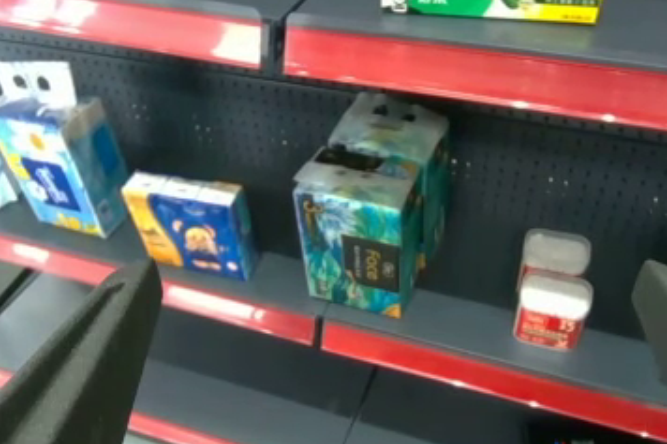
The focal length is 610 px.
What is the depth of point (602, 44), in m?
0.486
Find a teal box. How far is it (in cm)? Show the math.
Position in the image: (59, 145)
Endpoints: (35, 99), (107, 235)
Size in pixels = √((107 - 35)² + (235 - 99)²) = 154 px
Real size ≈ 20.2 cm
Distance = focal length × real size / size in pixels = 610 × 20.2 / 154 = 80.0 cm
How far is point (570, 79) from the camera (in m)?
0.478
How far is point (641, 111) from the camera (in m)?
0.471
